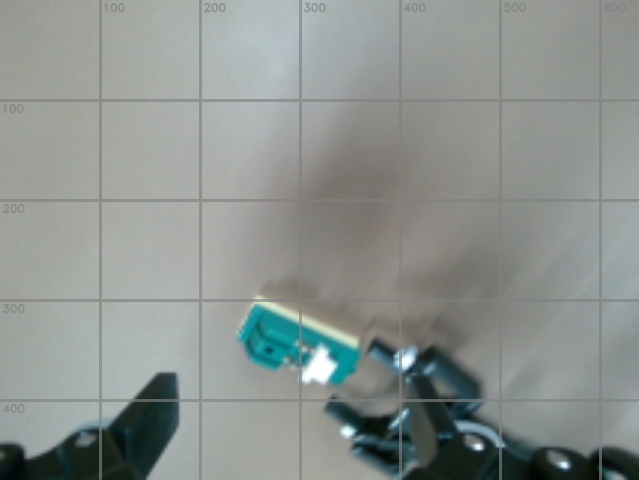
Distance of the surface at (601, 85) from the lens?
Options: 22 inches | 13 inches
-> 13 inches
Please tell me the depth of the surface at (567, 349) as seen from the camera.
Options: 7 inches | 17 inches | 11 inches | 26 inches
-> 17 inches
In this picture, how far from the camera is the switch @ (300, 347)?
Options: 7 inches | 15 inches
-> 15 inches
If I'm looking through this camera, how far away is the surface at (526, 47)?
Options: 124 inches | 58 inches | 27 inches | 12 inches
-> 12 inches
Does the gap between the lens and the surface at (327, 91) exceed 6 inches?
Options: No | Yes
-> Yes
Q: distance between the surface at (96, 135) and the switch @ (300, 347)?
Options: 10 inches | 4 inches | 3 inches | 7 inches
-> 10 inches
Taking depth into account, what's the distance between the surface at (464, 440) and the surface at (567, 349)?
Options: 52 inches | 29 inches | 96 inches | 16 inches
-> 16 inches
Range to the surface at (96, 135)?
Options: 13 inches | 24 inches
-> 13 inches
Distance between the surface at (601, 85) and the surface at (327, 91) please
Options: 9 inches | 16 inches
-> 9 inches
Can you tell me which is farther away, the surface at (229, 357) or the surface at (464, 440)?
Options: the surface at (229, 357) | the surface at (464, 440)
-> the surface at (229, 357)
